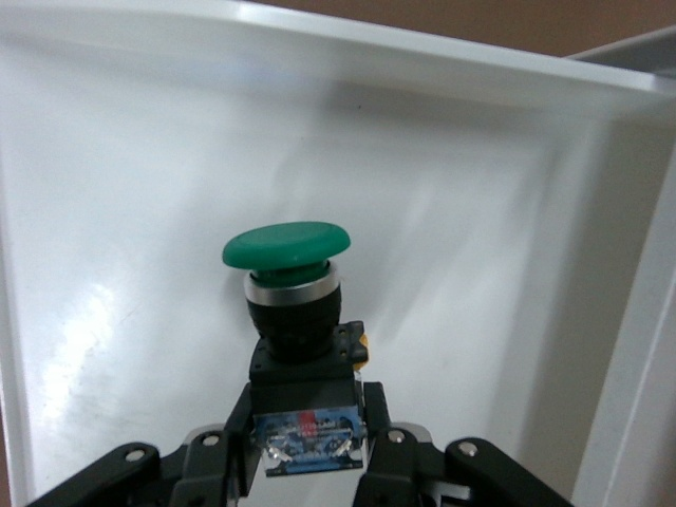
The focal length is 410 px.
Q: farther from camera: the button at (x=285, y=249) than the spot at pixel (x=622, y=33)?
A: no
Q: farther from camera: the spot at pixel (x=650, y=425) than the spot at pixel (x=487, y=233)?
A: no
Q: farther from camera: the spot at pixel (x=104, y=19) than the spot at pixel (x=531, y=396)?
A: no
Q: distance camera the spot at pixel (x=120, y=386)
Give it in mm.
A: 181 millimetres
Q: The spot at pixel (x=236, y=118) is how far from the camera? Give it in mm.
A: 161 millimetres
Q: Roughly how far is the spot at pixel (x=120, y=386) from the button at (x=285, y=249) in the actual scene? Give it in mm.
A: 123 millimetres
